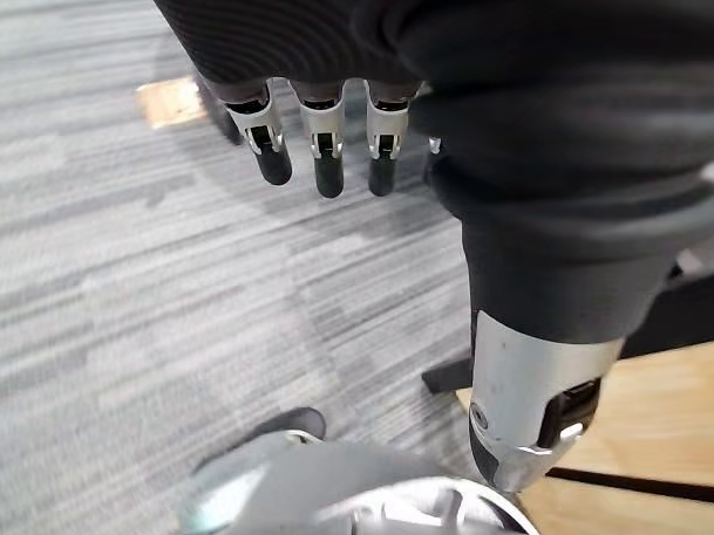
Prompt: In terms of depth, which comes first from the camera: point (x=338, y=491) or the grey carpet floor near (x=122, y=280)?
Response: point (x=338, y=491)

Prompt: the depth at point (x=182, y=143)?
Response: roughly 69.8 cm

Prompt: What's the z-distance of point (x=20, y=290) from the camera?
Response: roughly 53.5 cm

Prompt: How far is the grey carpet floor near (x=122, y=280) from point (x=657, y=376)?
Response: roughly 68.6 cm

Prompt: From this vantage point, how far off is point (x=559, y=485)?
Response: roughly 43.9 cm

Prompt: Find the distance between point (x=131, y=377) and the camera.
Response: roughly 52.1 cm

Prompt: Which is the more faraway one, point (x=657, y=376) or point (x=147, y=441)?
Response: point (x=147, y=441)

Prompt: how far point (x=131, y=377) from point (x=147, y=441)
Response: roughly 9.4 cm

